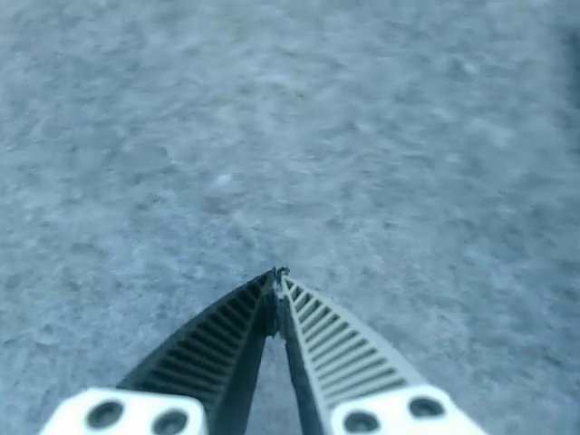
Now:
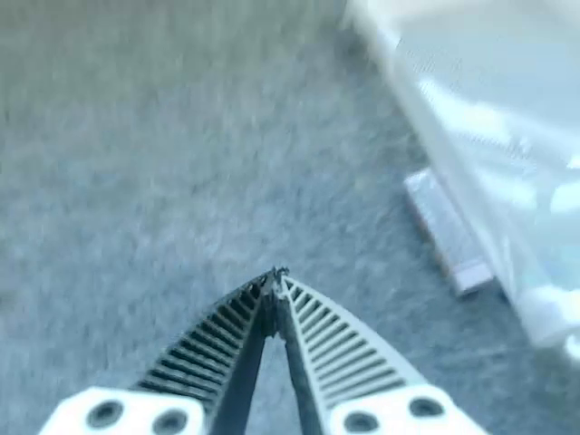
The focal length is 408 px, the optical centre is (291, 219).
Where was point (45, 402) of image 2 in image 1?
[23, 230]
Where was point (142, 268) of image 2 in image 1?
[160, 79]
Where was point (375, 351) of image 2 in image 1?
on the gripper
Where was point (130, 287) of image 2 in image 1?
[142, 103]
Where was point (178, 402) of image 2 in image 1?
on the gripper
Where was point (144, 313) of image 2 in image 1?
[158, 141]
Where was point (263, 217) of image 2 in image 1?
[342, 34]
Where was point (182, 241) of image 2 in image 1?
[220, 50]
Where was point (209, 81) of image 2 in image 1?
out of view
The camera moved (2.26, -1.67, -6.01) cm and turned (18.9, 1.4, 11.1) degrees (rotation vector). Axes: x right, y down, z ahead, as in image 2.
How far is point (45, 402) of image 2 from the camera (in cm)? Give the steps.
In image 1: (23, 230)
Lens distortion: small
Corrected for the turn = (23, 230) rotated by (-18.9, -1.4, -11.1) degrees = (5, 432)
Parallax in x = 5 - 45 = -40 px
Pixels from centre = 5 - 291 = -286 px
Depth = (focal length * move right - pixels from centre * move ahead) / parallax = (408 * 2.26 - (-286) * (-6.01)) / (-40) = (922.08 - 1718.86) / (-40) = -796.78 / (-40) = 19.9 cm
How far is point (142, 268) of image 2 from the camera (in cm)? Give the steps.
In image 1: (160, 79)
Lens distortion: small
Corrected for the turn = (160, 79) rotated by (-18.9, -1.4, -11.1) degrees = (144, 245)
Parallax in y = 245 - 268 = -23 px
Pixels from centre = 245 - 219 = 26 px
Depth = (focal length * move down - pixels from centre * move ahead) / parallax = (408 * (-1.67) - 26 * (-6.01)) / (-23) = (-681.36 - (-156.26)) / (-23) = -525.1 / (-23) = 22.8 cm
